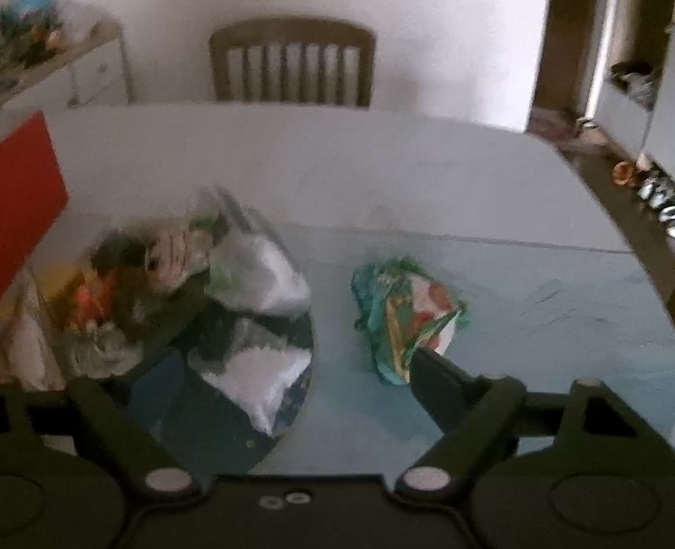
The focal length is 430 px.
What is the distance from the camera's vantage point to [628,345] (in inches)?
11.46

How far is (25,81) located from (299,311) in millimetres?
902

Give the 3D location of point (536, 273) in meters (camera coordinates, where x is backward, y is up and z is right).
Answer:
(-0.350, 0.000, 0.171)

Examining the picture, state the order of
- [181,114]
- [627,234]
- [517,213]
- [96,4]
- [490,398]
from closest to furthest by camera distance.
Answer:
[490,398] < [517,213] < [181,114] < [96,4] < [627,234]

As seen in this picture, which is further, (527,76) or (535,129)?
(535,129)

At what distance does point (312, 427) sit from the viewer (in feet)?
0.799

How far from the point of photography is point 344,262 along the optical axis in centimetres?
35.0

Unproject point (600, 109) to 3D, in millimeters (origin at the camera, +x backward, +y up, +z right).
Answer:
(-2438, 1080, 1825)

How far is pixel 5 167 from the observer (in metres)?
0.290

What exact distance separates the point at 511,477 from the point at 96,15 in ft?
4.782

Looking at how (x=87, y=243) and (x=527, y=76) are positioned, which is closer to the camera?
(x=87, y=243)

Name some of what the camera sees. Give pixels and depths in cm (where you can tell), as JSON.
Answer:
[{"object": "green patterned packet", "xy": [403, 315], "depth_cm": 25.7}, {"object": "round glass disc", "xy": [285, 415]}]

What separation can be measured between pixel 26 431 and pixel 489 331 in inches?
11.56

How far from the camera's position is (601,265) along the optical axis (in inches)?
14.21

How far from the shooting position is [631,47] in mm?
2188

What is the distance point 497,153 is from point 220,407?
1.456 ft

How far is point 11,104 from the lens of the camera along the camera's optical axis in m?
0.667

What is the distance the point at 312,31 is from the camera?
1.035 meters
